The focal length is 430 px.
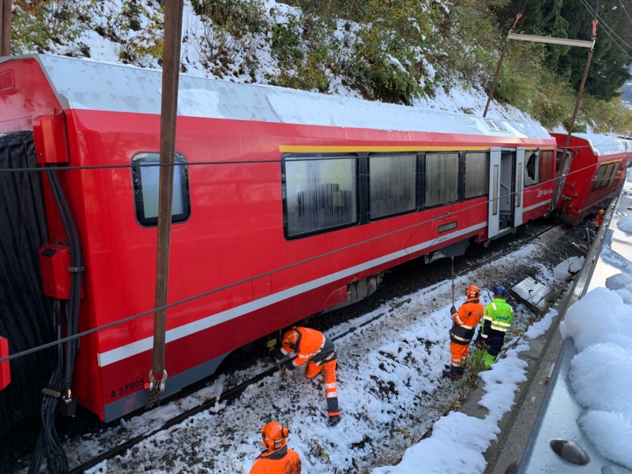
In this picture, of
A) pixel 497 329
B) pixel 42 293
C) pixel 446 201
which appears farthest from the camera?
pixel 446 201

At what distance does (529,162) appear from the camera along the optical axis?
36.3ft

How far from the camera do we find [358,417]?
15.6 ft

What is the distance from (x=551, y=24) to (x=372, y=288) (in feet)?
81.5

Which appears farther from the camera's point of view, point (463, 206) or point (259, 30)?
point (259, 30)

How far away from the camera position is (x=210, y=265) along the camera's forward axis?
4027 mm

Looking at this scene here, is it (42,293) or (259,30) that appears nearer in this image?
(42,293)

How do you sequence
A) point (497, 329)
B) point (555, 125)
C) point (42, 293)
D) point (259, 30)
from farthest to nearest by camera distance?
point (555, 125) → point (259, 30) → point (497, 329) → point (42, 293)

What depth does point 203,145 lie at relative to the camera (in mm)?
3889

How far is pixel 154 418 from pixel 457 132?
21.6ft

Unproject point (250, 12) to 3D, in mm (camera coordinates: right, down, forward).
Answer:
(-1730, -5965, 11461)

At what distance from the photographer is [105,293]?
11.0 ft

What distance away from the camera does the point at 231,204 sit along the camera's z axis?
4137 mm

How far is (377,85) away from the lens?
14047 millimetres

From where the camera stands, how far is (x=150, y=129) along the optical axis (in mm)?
3545

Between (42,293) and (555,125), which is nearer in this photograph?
(42,293)

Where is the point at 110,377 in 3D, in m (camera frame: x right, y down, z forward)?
(-1.64, 1.12, 3.46)

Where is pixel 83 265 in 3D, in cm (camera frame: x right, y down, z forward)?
(-176, 22, 327)

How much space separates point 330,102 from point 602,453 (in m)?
5.04

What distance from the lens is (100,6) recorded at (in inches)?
365

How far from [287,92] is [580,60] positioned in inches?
1298

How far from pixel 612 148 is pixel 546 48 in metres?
13.8

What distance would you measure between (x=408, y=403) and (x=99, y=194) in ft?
13.3
